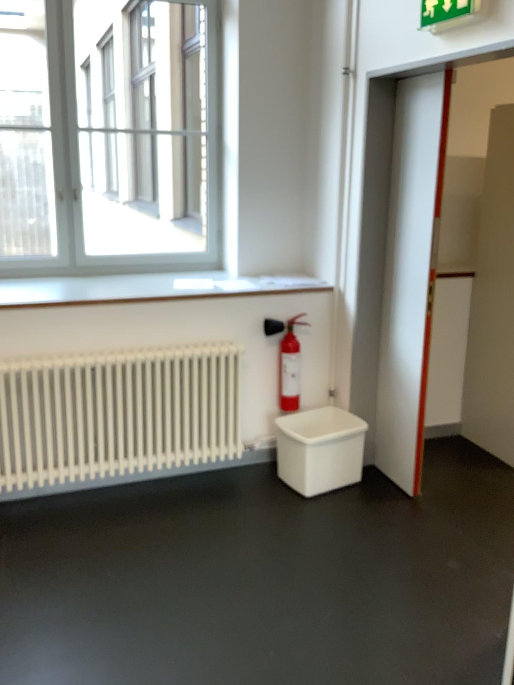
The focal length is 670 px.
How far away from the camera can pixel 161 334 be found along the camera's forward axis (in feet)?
11.0

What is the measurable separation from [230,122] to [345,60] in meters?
0.74

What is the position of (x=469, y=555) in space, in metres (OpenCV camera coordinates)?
(0.89, 0.89, 2.85)

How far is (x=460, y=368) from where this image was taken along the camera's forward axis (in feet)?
13.2

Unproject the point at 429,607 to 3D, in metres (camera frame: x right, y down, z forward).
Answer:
(0.64, 0.98, 2.52)

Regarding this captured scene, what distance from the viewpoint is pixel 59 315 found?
125 inches

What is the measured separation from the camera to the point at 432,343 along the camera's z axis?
3.98 metres

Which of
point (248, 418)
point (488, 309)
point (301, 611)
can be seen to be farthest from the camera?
point (488, 309)

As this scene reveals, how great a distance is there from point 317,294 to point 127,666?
2.01m

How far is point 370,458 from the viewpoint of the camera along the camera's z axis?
3678mm

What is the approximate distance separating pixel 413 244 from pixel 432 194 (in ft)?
0.79

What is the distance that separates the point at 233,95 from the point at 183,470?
6.69 feet

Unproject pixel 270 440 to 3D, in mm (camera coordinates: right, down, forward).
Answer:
(74, 514, 3573)

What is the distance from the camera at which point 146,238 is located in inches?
158

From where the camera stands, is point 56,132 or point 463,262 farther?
point 463,262

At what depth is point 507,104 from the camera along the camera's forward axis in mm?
3776

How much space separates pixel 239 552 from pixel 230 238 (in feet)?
5.82

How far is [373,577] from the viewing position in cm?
270

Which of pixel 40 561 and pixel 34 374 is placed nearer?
pixel 40 561

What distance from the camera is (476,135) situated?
155 inches

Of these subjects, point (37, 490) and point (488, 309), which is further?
point (488, 309)

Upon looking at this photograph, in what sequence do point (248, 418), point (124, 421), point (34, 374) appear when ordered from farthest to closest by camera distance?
point (248, 418), point (124, 421), point (34, 374)

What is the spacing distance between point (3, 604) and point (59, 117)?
241 centimetres
